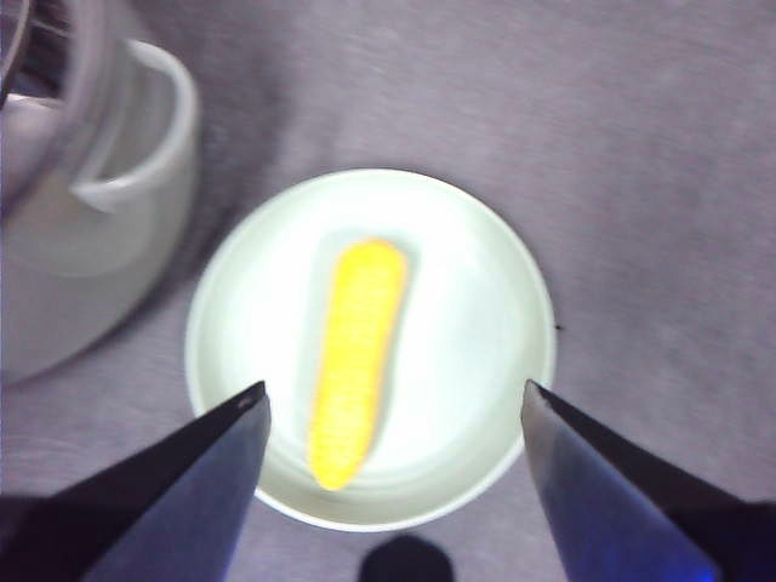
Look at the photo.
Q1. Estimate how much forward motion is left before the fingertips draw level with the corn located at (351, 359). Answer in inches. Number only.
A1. 5.3

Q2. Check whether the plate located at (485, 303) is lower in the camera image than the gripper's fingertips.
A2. no

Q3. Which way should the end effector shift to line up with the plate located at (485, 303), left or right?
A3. right

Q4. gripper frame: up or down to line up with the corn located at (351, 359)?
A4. down

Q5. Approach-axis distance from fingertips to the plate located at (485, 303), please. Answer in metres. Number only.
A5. 0.185

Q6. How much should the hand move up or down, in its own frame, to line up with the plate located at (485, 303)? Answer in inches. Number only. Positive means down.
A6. 2.1

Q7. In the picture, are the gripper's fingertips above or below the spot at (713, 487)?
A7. above

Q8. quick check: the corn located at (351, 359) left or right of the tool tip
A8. left

